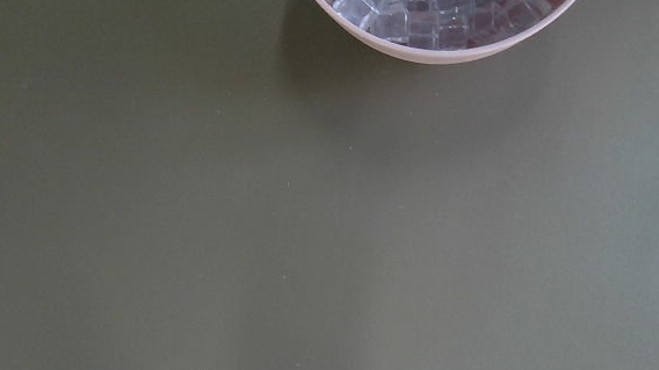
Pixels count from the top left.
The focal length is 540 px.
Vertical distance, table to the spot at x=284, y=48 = 0.000m
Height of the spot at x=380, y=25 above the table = 0.057m
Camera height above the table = 0.395m
